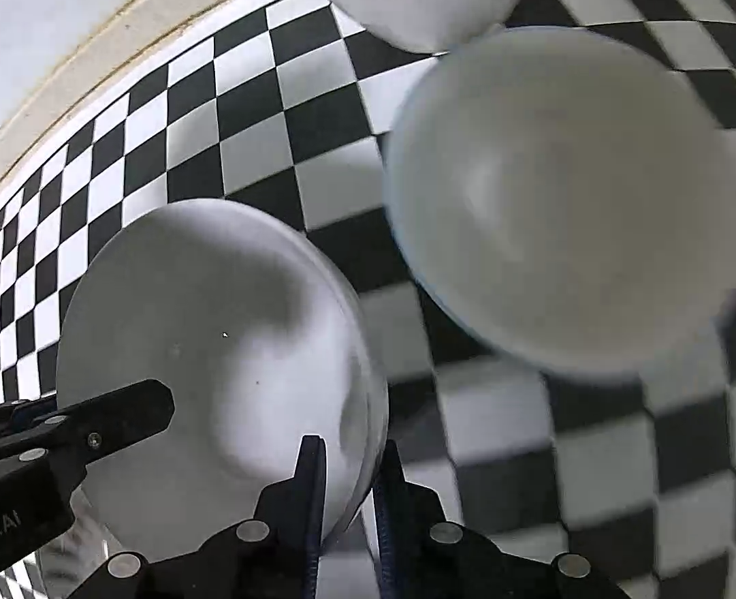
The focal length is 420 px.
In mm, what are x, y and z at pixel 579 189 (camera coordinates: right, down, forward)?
(92, -50, 163)

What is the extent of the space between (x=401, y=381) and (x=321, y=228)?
3.20 inches

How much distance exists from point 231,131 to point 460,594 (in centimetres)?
24.5

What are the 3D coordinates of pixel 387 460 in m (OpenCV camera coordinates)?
(0.005, 0.042, 0.104)

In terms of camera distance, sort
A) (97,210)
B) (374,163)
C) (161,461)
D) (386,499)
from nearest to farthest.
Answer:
1. (386,499)
2. (161,461)
3. (374,163)
4. (97,210)

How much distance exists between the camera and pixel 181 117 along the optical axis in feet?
0.796

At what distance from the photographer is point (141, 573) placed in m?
0.057

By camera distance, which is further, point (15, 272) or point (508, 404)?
point (15, 272)

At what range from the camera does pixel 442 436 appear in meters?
0.171

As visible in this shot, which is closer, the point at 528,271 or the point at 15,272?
the point at 528,271

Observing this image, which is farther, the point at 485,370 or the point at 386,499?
the point at 485,370

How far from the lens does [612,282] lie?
0.149 m

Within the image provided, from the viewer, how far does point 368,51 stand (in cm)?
20.8

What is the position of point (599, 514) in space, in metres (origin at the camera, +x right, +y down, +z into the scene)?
(0.103, 0.090, 0.145)

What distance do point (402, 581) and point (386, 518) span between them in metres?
0.019

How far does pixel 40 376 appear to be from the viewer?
260mm

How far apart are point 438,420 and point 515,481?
0.043 m

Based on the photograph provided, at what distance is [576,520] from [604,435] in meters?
0.039

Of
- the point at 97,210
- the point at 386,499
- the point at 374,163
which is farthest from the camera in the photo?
the point at 97,210

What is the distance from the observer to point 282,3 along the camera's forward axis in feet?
0.767

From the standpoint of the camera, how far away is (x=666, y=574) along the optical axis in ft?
0.418

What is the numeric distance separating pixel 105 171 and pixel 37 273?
0.370ft

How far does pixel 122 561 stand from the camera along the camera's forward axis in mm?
58
